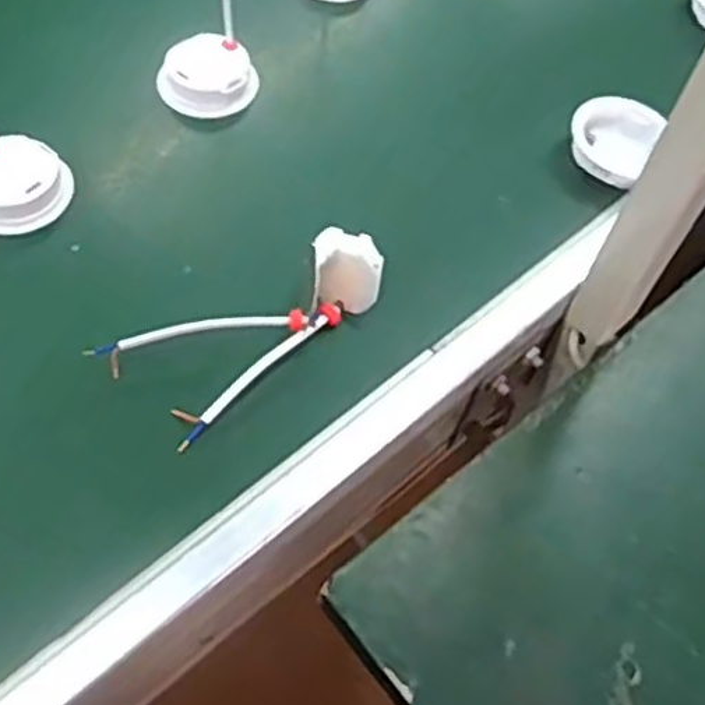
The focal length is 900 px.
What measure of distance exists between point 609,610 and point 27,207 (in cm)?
41.1

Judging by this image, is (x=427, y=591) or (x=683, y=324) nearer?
(x=427, y=591)

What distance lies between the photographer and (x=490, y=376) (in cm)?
56.4

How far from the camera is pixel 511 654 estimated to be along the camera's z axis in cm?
48.1

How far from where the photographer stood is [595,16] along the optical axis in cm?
75.9

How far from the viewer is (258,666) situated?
1.098 metres

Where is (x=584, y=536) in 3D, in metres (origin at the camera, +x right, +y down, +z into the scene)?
(0.127, 0.099, 0.520)

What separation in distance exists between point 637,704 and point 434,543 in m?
0.122

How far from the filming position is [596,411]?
0.561 meters

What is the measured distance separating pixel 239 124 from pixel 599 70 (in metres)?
0.301

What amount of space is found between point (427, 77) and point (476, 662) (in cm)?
42.3

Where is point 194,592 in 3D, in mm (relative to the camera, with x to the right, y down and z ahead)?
(-78, 115, 452)

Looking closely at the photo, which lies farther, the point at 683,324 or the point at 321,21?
the point at 321,21

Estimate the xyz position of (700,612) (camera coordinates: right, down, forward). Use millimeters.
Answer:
(181, 133, 503)

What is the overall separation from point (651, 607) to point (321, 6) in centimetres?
49.5

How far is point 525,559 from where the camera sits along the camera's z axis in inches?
20.11

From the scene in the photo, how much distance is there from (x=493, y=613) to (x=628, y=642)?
0.228ft

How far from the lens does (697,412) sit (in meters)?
0.564

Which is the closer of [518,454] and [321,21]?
[518,454]

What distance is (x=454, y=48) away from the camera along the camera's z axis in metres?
0.707

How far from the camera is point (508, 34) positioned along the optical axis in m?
0.727

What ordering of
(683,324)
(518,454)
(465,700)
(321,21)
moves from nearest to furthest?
(465,700)
(518,454)
(683,324)
(321,21)

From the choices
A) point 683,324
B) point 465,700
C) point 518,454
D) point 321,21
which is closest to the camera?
point 465,700
